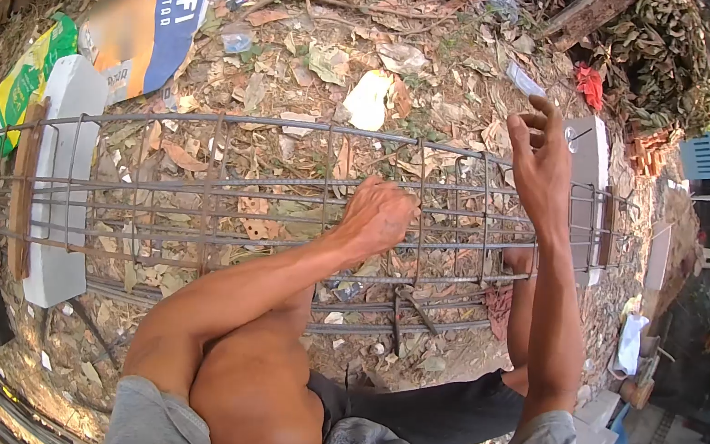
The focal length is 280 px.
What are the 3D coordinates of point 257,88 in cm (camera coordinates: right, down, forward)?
(-22.9, -31.8, 58.7)

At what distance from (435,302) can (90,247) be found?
3.169 ft

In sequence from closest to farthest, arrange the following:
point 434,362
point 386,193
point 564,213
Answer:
point 564,213
point 386,193
point 434,362

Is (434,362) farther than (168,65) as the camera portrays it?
Yes

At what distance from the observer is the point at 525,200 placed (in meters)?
0.269

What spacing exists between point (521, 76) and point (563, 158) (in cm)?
77.4

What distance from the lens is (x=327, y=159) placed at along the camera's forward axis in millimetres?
638

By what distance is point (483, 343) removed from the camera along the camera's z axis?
31.50 inches

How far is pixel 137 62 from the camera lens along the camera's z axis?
0.457 meters

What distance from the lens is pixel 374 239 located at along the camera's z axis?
37.0 cm

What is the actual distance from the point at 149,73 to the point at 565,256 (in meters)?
0.882

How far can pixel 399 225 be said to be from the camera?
0.387 metres

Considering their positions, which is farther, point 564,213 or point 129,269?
point 129,269

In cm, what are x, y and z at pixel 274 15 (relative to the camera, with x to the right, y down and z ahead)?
(-20.2, -53.9, 56.3)

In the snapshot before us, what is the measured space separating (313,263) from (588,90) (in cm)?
129.2

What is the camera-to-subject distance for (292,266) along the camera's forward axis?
0.325m

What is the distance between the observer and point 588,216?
0.669m

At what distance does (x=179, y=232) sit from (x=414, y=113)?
0.671 meters

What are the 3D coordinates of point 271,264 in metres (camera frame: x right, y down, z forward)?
(-0.096, 0.049, 0.315)

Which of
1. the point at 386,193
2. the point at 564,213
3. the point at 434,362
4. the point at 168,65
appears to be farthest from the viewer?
the point at 434,362

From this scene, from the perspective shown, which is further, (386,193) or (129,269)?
(129,269)

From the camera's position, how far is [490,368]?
0.827 metres

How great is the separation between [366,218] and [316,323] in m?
0.403
